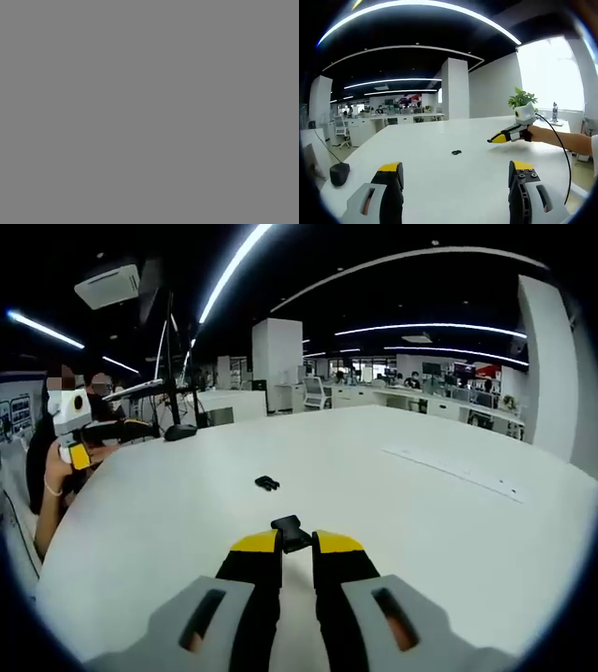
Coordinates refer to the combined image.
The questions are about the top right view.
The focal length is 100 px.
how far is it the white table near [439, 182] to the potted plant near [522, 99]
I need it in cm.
Around 106.4 cm.
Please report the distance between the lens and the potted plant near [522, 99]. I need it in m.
Around 0.844 m.
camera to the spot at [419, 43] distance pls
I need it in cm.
Around 185.5 cm.
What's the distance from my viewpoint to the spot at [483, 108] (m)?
Around 3.339 m.
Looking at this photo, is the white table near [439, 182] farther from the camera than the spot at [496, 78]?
No.
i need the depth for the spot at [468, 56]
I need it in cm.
Around 275.9 cm.
